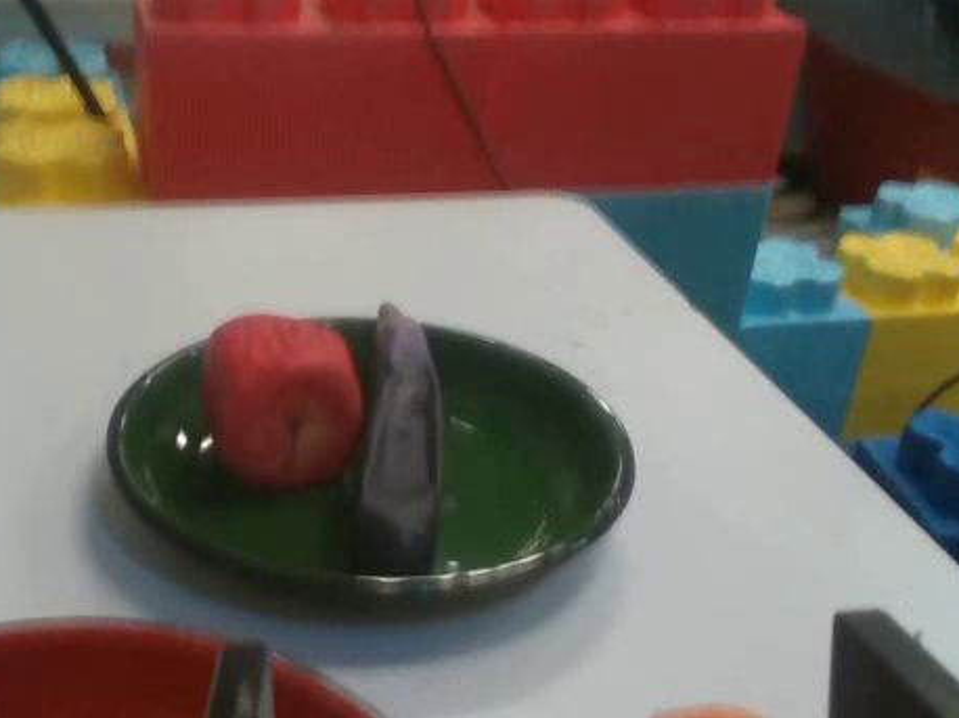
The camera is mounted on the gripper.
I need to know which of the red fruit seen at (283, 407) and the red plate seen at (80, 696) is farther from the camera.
the red fruit

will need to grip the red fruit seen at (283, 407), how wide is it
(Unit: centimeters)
6.8 cm

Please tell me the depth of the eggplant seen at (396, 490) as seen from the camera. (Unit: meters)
0.490 m

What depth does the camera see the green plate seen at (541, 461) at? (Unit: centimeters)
56.8 cm

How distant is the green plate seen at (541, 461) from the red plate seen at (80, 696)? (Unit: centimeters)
24.8 cm

